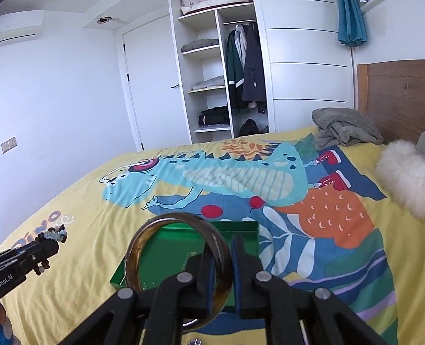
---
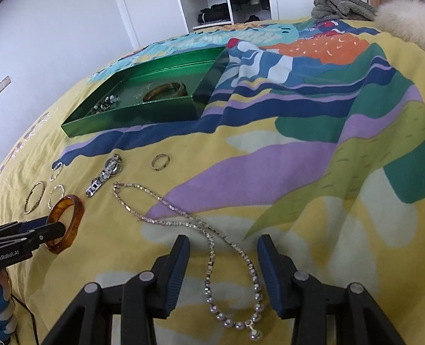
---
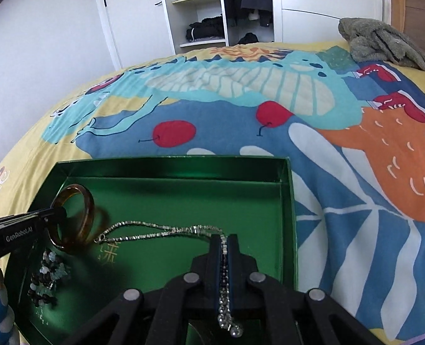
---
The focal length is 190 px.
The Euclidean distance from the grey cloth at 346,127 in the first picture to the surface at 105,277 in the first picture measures 93.3 centimeters.
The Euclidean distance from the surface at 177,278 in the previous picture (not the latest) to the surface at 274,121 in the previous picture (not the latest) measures 15.8 centimeters.
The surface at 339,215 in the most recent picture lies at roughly 12.5 centimeters from the camera.
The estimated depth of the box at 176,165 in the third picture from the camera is 17.8 centimeters.
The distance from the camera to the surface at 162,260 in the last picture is 13.9 centimeters.
